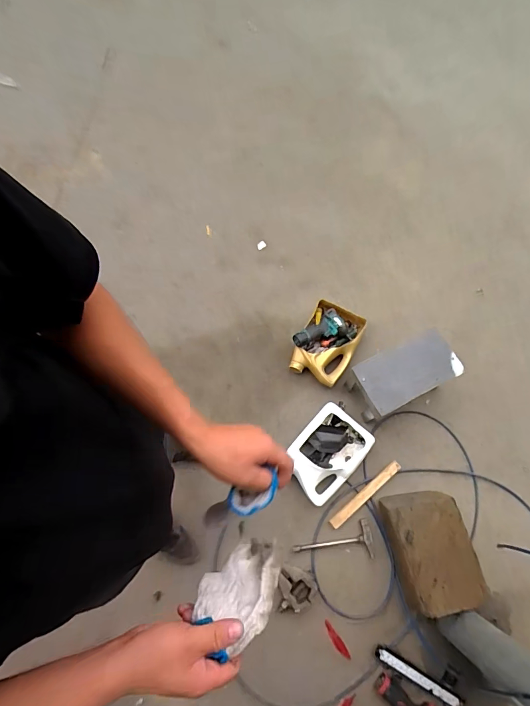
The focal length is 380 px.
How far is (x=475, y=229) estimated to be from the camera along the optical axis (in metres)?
1.91

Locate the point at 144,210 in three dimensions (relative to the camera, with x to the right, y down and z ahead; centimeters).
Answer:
(-49.8, -59.3, 157.4)

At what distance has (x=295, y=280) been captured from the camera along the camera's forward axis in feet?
5.00

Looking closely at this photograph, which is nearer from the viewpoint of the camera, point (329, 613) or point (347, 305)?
point (329, 613)

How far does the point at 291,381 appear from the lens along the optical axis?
1.41 meters

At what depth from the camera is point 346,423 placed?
134.5 cm

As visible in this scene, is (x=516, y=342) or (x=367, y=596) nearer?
(x=367, y=596)

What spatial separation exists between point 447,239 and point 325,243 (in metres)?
0.50

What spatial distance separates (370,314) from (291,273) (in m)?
0.38

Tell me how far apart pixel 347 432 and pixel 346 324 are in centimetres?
39.9

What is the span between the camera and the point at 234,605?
0.42 m

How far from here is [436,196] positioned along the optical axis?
1.54 meters

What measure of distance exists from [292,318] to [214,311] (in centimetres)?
31.2

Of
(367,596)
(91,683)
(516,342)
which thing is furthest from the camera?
(516,342)

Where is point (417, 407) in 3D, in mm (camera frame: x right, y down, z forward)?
(572, 203, 1389)

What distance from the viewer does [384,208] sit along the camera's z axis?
5.332 feet

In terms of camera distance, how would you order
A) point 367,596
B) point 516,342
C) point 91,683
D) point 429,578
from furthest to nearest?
point 516,342 → point 367,596 → point 429,578 → point 91,683

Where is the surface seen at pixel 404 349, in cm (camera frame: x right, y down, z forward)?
(46.3, -1.4, 123.4)

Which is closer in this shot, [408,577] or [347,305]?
[408,577]

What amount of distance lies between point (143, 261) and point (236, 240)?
15.32 inches

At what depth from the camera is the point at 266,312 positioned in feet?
4.91

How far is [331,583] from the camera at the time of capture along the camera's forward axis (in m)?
1.22

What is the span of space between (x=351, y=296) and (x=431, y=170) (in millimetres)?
594
